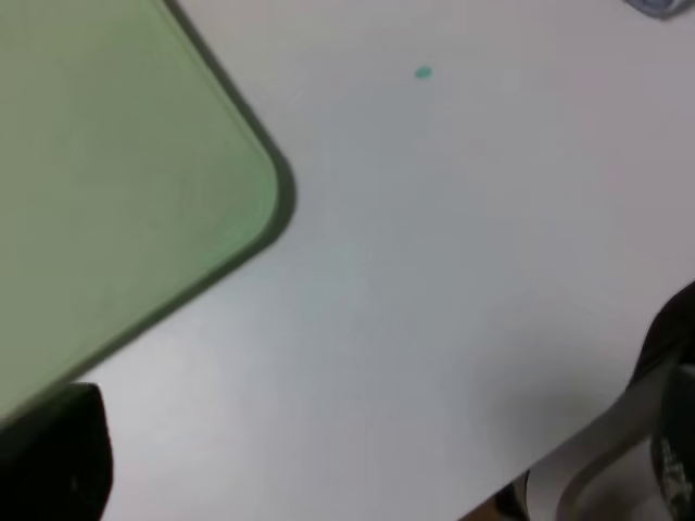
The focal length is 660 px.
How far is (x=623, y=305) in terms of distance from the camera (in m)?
0.312

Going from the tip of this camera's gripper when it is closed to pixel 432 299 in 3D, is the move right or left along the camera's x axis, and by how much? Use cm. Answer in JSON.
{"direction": "right", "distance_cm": 3.6}

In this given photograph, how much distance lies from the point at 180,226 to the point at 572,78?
21.1 centimetres

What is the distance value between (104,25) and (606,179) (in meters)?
0.273

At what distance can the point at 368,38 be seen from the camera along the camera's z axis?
34.2cm

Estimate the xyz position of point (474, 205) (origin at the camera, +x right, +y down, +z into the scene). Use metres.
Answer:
(0.060, -0.029, 0.326)

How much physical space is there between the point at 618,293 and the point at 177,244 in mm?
218

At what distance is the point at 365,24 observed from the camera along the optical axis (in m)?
0.344

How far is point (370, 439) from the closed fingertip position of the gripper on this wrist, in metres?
0.198

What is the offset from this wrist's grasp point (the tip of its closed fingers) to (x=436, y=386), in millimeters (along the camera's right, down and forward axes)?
(36, 29, 192)

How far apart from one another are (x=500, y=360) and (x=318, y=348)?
8.7cm

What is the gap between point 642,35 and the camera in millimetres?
329

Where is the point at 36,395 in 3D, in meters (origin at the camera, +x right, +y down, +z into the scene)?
(-0.157, 0.065, 0.330)

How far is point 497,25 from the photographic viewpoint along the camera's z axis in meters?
0.337

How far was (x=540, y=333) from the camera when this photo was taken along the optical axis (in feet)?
1.031

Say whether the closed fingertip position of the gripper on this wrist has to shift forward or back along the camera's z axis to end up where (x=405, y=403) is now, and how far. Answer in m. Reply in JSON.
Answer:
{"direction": "forward", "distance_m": 0.192}

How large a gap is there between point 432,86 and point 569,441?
0.186 meters

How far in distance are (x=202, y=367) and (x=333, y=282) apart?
0.077 meters

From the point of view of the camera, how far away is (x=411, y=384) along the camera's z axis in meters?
0.316

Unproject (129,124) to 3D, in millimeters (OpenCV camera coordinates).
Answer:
(-117, -74, 348)

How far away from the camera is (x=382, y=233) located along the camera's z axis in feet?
1.077

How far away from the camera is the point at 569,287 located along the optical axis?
0.316 m
